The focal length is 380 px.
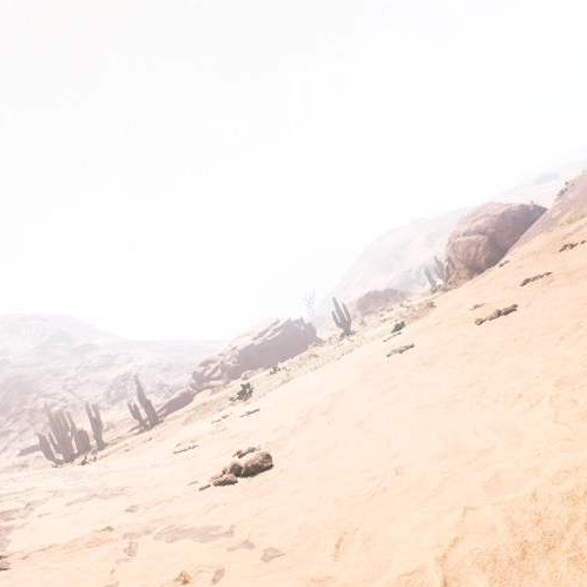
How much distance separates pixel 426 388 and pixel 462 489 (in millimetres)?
2611

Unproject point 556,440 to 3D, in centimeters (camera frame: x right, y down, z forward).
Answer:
(150, 84, 204)

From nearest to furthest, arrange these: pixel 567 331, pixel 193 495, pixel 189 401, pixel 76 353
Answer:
pixel 193 495, pixel 567 331, pixel 189 401, pixel 76 353

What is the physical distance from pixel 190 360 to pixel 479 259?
2602 inches

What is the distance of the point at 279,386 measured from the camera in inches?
526

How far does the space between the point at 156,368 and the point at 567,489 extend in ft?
250

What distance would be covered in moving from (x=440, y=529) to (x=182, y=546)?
129 cm

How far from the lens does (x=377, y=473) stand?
2.60m

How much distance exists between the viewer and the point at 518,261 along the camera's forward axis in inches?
448

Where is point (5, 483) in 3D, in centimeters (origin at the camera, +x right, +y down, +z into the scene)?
(-403, 269, 552)

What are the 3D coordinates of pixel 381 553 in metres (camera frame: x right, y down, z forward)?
(0.38, 1.10, 1.56)

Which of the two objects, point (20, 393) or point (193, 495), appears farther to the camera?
point (20, 393)

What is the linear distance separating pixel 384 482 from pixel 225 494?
4.94 ft

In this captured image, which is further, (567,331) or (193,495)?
(567,331)

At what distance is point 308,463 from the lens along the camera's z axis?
3.52 metres

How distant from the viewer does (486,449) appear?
229 cm

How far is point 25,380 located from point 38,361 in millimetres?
9500

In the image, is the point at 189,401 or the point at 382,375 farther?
the point at 189,401

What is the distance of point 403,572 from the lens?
131 cm

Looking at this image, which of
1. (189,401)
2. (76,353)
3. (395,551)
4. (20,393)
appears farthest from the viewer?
(76,353)

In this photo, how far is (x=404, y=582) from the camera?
1261mm

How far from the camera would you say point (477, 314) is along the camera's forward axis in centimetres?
790

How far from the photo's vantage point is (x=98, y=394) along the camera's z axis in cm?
6531
